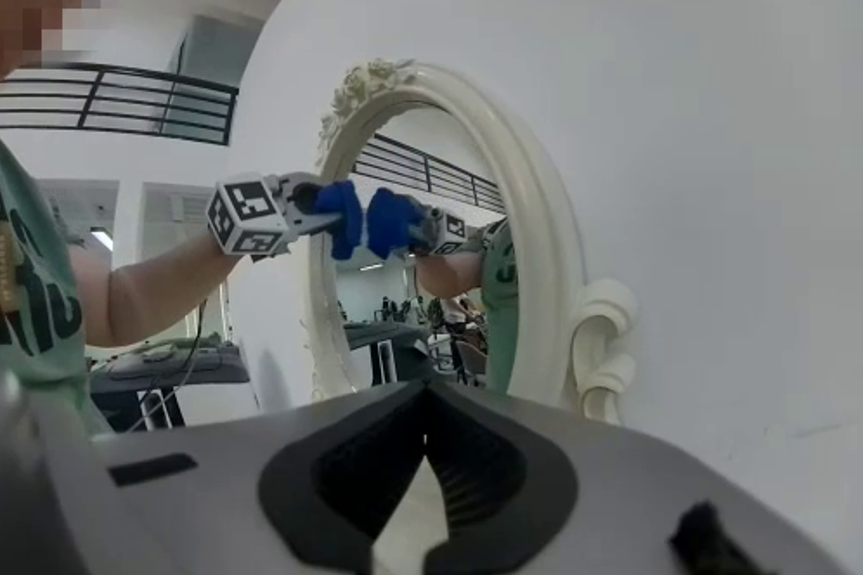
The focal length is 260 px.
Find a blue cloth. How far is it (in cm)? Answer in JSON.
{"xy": [338, 198], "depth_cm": 37.8}
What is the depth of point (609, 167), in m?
0.200
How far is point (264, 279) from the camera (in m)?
0.930
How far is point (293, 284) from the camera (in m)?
0.688
